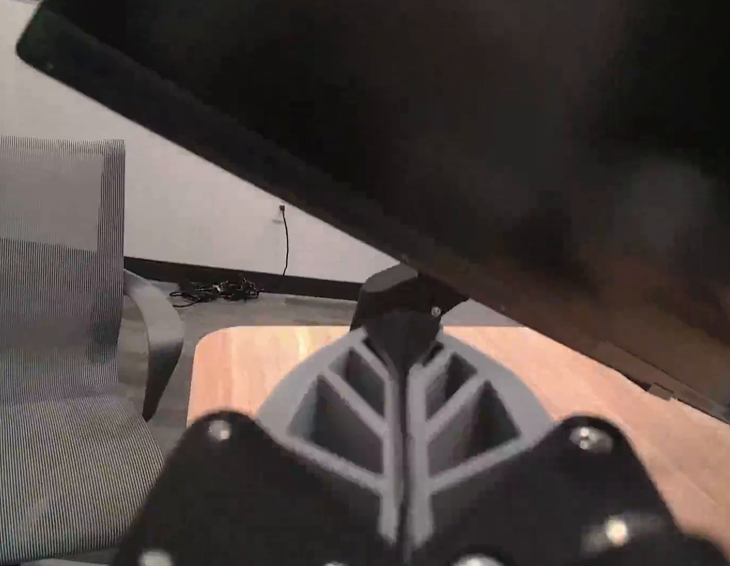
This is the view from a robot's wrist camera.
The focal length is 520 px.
Q: Which one is closer up, the spot at pixel (380,505) or the spot at pixel (291,213)? Tell me briefly.
A: The spot at pixel (380,505) is closer to the camera.
Q: Depth to the spot at pixel (525,509), please. Use feet. Tell me briefly.
A: The camera is 0.2 ft from the spot at pixel (525,509).
Q: What's the camera depth reading for the spot at pixel (159,258)? Use feet. Tell me briefly.
A: Approximately 8.3 ft.
